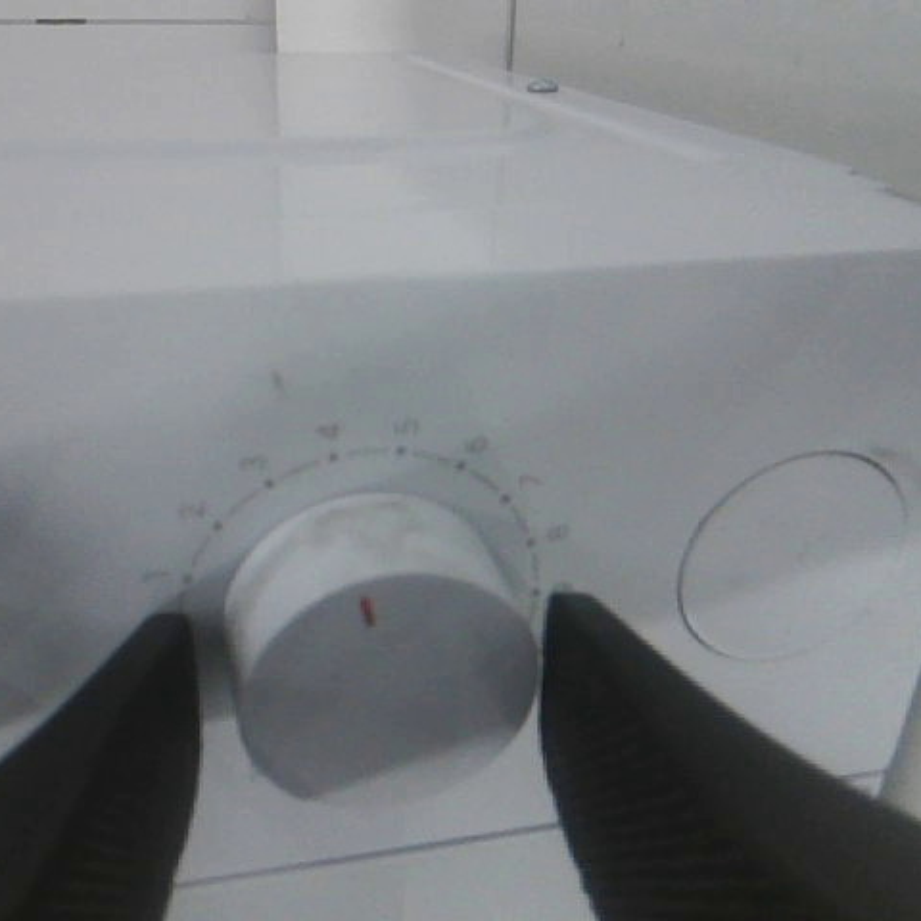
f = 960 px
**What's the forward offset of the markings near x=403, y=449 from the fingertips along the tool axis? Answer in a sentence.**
The axial distance from the jaws to the markings near x=403, y=449 is 0.3 inches.

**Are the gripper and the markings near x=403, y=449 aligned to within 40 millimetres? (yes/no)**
yes

